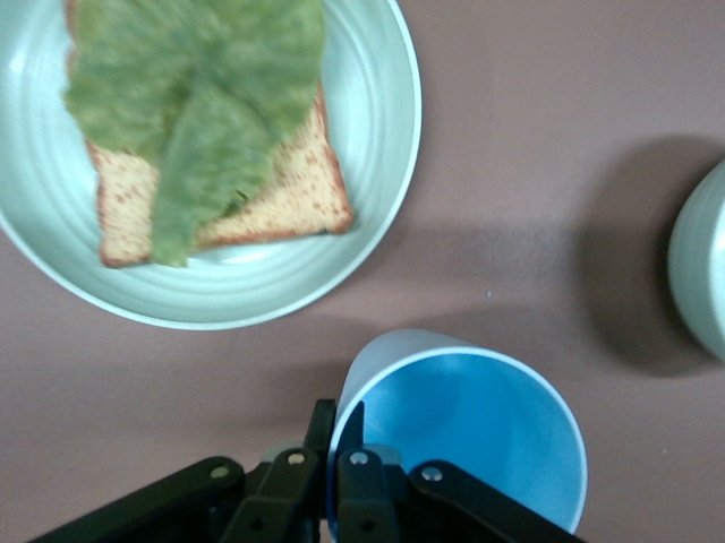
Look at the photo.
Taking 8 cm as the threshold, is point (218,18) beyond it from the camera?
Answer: Yep.
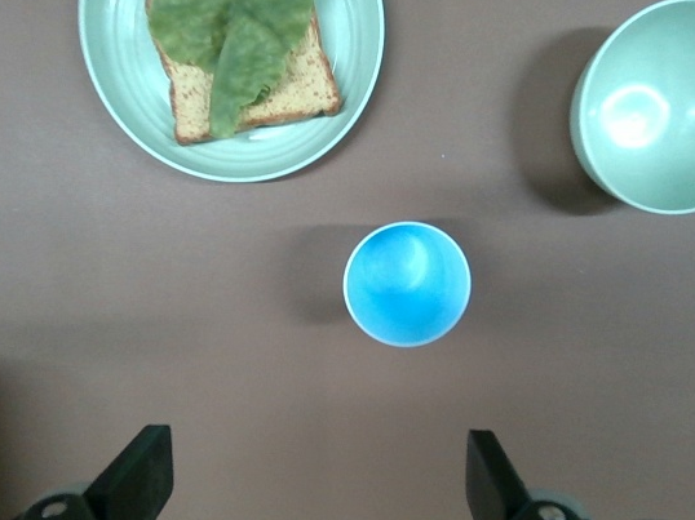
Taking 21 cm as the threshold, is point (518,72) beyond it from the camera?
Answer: Yep.
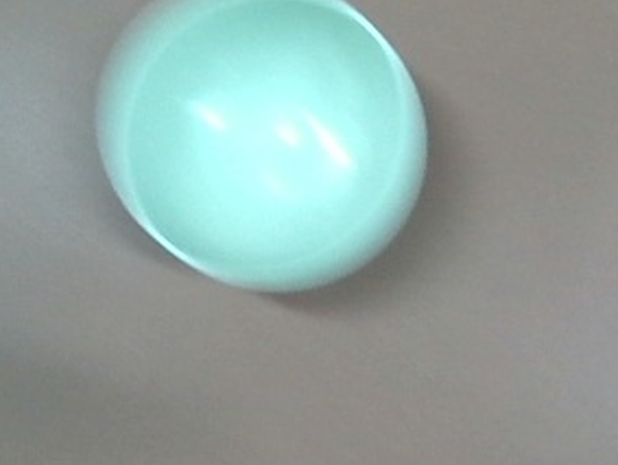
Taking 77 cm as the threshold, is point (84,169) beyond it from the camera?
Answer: Nope.
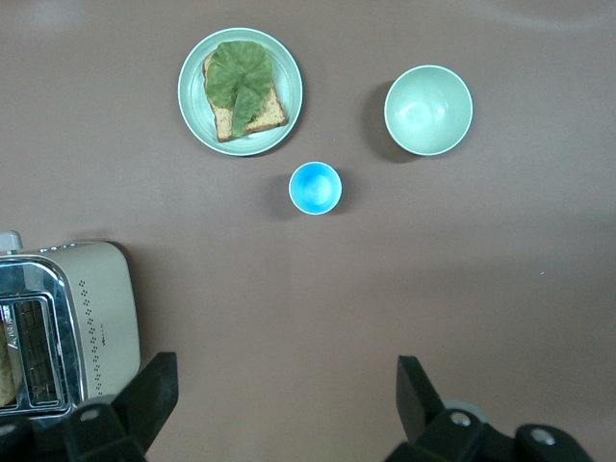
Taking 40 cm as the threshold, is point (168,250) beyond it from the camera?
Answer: Yep.
